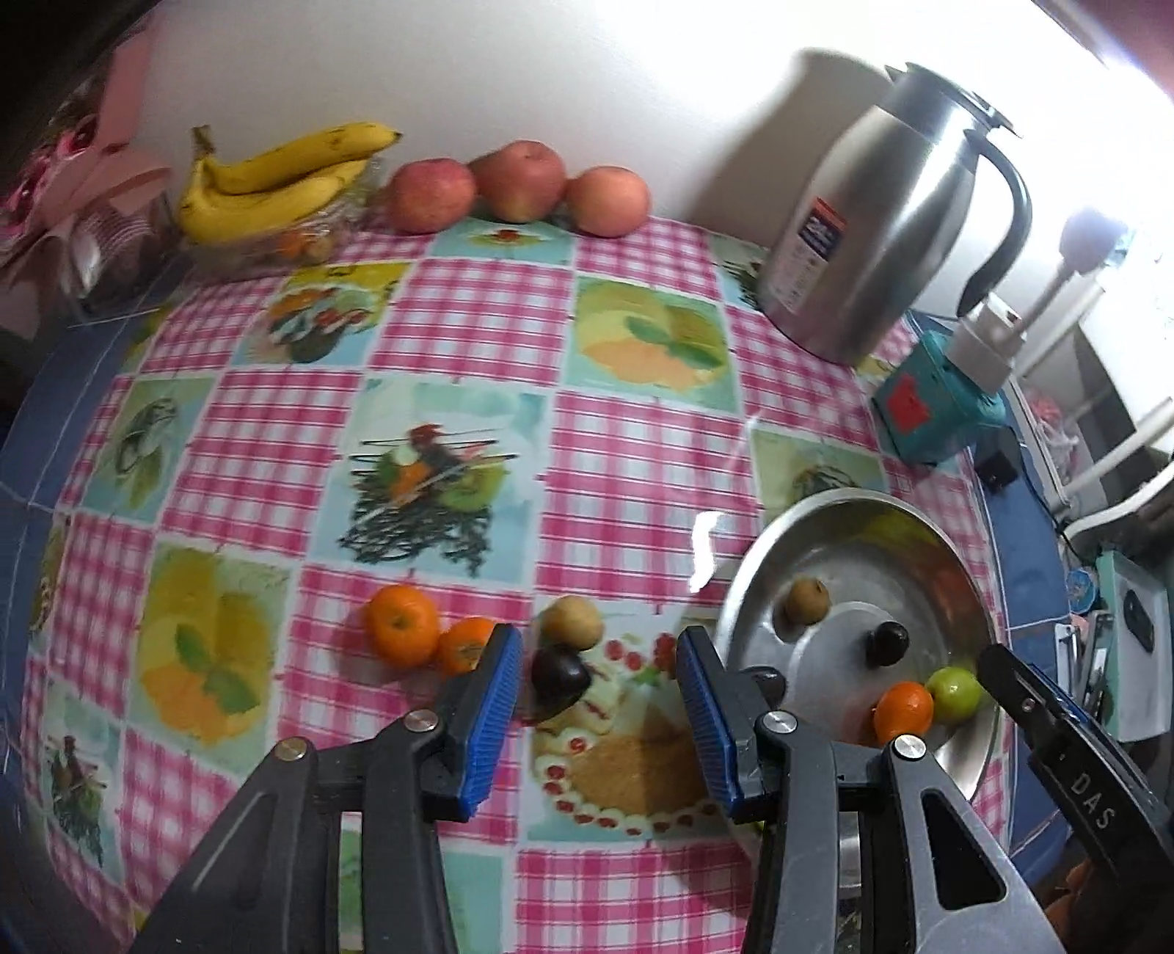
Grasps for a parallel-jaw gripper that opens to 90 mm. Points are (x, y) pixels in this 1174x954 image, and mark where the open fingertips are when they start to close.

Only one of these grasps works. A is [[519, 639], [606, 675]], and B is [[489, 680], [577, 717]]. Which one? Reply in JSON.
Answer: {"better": "A", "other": "slips"}

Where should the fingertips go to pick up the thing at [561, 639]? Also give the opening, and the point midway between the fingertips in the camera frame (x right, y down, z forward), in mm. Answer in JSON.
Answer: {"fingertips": [[513, 638], [616, 667]], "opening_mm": 49, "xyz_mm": [-14, 63, 200]}

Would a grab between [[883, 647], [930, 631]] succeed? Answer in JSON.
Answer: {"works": false, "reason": "finger_hits_object"}

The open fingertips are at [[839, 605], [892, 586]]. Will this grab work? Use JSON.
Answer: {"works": false, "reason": "misses"}

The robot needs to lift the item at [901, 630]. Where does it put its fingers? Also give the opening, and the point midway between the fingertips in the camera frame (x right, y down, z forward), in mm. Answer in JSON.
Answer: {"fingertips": [[845, 647], [912, 640]], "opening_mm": 63, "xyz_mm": [175, 78, 227]}

